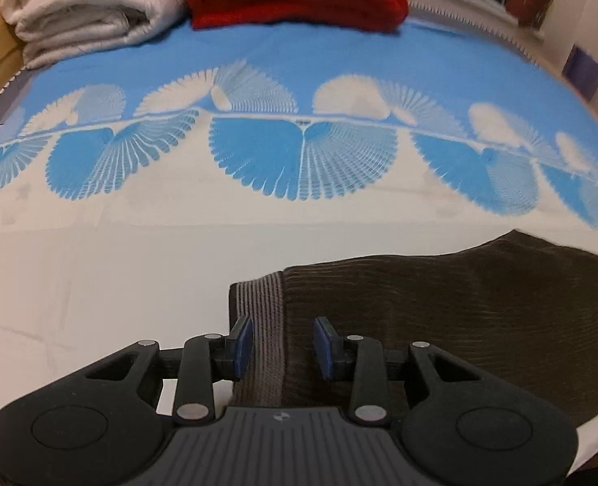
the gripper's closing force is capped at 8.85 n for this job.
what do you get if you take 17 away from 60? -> 60 minus 17 is 43.
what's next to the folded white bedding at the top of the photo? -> there's a red piece of fabric to the right of it.
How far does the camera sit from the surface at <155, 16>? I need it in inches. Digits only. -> 19.8
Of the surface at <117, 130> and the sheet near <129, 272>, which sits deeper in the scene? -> surface at <117, 130>
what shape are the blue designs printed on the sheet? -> they're shaped like open fans or seashells.
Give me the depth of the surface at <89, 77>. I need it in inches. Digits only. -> 19.2
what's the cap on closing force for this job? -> 8.85 n
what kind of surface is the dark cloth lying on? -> it's on what looks like a bed covered with a blue and white patterned sheet.
